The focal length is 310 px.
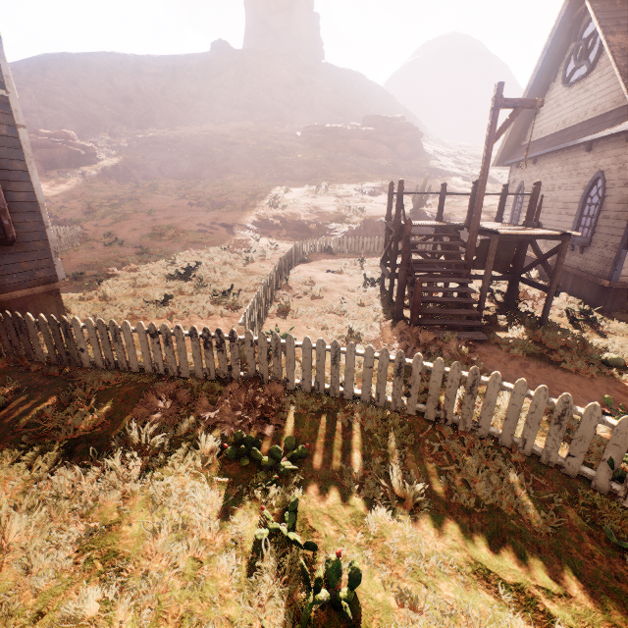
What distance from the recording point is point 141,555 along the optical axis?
2.90m

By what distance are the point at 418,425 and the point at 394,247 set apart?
573 cm

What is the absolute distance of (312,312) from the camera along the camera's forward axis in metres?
8.87

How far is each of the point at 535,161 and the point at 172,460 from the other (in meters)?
17.8

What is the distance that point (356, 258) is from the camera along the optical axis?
17406mm

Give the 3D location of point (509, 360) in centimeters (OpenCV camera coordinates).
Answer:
(401, 95, 643)

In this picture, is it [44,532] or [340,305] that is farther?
[340,305]

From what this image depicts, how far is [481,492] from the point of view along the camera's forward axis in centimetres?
353

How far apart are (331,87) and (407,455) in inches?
3021

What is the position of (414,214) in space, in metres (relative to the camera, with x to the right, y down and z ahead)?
(6.99, -6.92, 21.83)

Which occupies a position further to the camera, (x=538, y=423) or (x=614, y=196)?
(x=614, y=196)

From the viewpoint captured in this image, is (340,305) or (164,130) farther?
(164,130)

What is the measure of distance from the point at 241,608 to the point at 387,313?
7.49 meters

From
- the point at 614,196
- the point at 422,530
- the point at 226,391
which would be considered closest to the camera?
the point at 422,530

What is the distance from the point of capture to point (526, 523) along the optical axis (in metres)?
3.23

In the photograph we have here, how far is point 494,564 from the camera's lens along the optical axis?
284 cm

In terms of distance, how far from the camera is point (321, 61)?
217 feet

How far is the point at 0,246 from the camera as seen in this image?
6742 mm

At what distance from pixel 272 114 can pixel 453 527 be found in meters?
65.0

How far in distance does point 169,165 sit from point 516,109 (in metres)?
43.1

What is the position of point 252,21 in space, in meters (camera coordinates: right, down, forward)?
(-13.49, -64.42, 69.06)

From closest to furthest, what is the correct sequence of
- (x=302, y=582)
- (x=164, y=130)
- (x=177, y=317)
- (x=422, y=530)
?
(x=302, y=582) → (x=422, y=530) → (x=177, y=317) → (x=164, y=130)

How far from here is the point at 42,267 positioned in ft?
24.6
